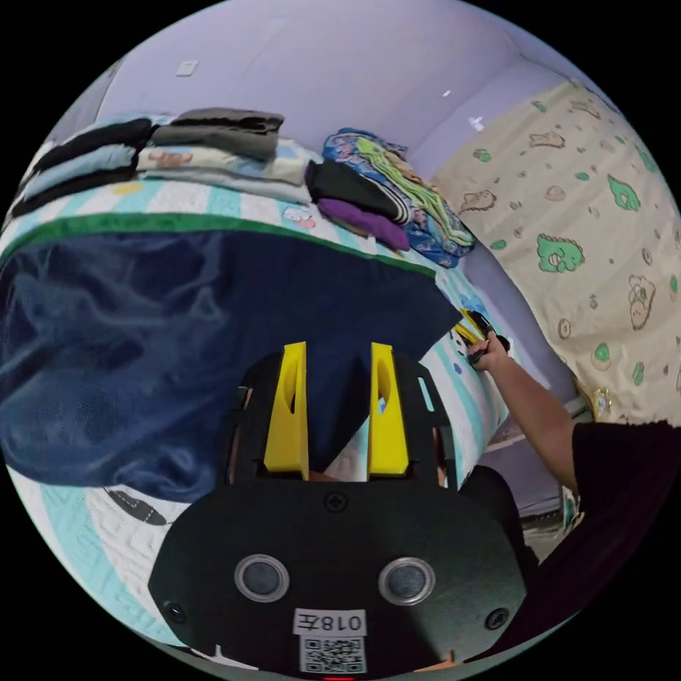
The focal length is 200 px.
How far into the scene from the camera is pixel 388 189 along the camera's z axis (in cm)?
63.9

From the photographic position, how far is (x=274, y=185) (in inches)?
15.76

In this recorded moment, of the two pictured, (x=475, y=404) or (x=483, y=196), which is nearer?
(x=475, y=404)

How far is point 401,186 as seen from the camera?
0.793 m

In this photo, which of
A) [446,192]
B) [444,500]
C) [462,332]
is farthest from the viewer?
[446,192]

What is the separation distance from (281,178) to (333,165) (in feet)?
1.021

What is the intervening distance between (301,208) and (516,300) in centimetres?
117.2

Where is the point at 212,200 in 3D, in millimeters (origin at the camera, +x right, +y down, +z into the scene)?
(-259, -284, 306)

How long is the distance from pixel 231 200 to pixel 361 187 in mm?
429

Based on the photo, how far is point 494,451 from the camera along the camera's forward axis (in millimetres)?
751

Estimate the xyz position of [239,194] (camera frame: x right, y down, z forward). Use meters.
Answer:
(-0.229, -0.334, 0.363)

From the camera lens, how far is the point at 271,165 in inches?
13.84

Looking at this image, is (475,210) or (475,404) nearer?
(475,404)

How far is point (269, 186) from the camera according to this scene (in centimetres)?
39.5

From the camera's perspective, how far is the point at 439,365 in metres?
0.441

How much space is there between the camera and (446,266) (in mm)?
1080

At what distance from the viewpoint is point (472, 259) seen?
1.078 meters

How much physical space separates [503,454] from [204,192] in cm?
144.3

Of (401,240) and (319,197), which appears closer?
(319,197)

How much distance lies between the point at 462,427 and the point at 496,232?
108.8cm

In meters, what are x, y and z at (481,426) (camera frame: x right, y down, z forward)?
(0.368, 0.222, 0.427)

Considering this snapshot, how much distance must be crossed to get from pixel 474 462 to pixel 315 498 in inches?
19.26

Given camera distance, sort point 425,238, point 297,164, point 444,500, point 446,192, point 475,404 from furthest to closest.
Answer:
point 446,192
point 425,238
point 475,404
point 297,164
point 444,500
